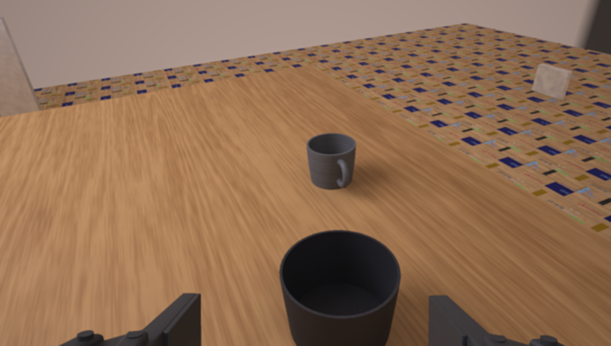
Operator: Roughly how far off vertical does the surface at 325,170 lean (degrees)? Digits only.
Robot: 4
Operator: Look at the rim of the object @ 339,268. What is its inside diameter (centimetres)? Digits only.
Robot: 10.7
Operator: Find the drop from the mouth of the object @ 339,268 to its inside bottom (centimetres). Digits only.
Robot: 7.2
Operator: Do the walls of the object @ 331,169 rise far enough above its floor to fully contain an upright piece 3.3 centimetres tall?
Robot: yes
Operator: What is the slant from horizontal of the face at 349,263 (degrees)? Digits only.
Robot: 86
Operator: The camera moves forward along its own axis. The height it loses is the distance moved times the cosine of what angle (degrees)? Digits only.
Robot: 59
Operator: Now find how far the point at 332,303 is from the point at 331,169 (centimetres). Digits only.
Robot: 22.4
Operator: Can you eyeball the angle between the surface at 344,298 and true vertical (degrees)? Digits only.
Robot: 90
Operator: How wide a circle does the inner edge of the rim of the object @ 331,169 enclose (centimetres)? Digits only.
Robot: 7.1
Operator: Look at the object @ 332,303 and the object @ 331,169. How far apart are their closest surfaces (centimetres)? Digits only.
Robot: 16.1
